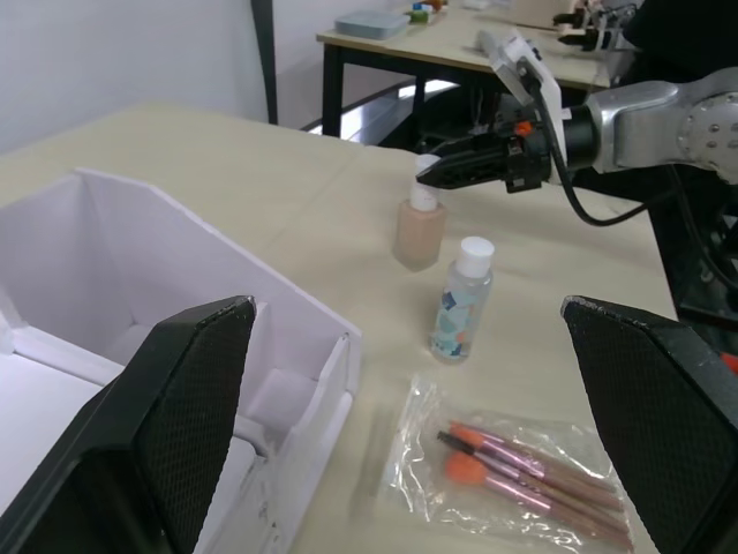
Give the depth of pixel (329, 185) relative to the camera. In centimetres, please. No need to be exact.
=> Around 58cm.
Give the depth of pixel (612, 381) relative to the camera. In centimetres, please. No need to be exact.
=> Around 8cm.
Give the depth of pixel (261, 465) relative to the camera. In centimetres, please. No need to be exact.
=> Around 16cm.
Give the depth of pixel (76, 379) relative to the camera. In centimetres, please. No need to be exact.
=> Around 17cm.
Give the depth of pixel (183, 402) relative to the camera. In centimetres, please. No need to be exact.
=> Around 7cm.
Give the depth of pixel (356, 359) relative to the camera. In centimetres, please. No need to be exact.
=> Around 28cm.
